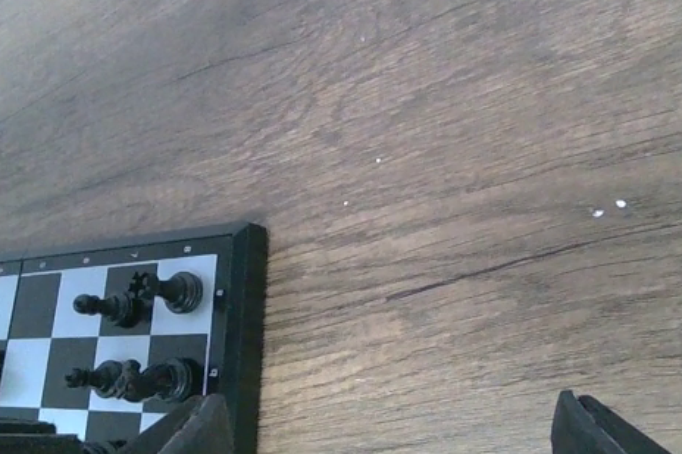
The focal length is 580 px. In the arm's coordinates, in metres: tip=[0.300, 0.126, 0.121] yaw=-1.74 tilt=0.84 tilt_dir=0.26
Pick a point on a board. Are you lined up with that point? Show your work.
Board: pixel (9, 304)
Where the gripper would land if lowered straight down: (528, 420)
Error right in the image ≈ -0.253 m
Error up in the image ≈ 0.053 m
Image right, in the arm's axes = (cos(yaw), sin(yaw)) = (cos(-1.74), sin(-1.74)) = (-0.168, -0.986)
Image up, in the arm's axes = (-sin(yaw), cos(yaw)) = (0.986, -0.168)
Move = error right × image right + error up × image up = -0.253 × (-0.168, -0.986) + 0.053 × (0.986, -0.168) = (0.095, 0.241) m
Target = tip + move = (0.300, 0.126) + (0.095, 0.241) = (0.395, 0.367) m
Length of the move = √(0.095² + 0.241²) = 0.259 m
Lined up (within 0.02 m)? 0.259 ≥ 0.02, so no
